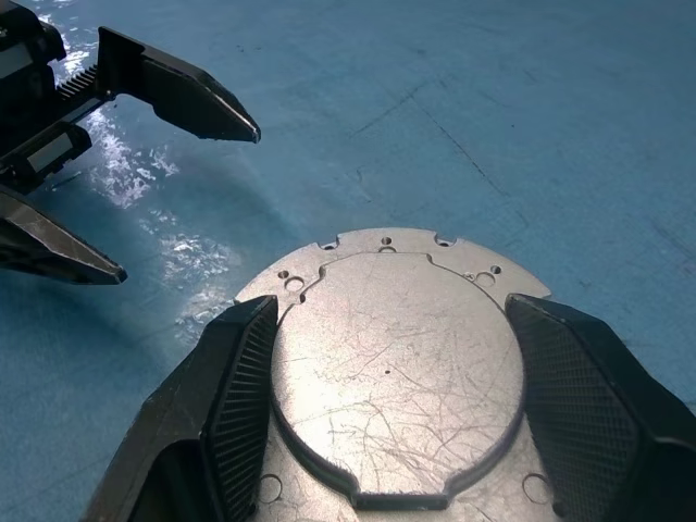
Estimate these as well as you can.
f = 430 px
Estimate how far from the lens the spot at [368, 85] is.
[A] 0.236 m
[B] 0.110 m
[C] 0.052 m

[A] 0.236 m

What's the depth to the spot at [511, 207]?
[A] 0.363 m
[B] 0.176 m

[B] 0.176 m

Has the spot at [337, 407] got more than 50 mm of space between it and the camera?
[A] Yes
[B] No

[A] Yes

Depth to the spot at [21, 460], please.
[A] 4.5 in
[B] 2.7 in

[A] 4.5 in

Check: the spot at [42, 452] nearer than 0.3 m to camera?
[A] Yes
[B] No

[A] Yes

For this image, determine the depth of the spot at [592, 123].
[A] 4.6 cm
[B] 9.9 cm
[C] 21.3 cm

[C] 21.3 cm

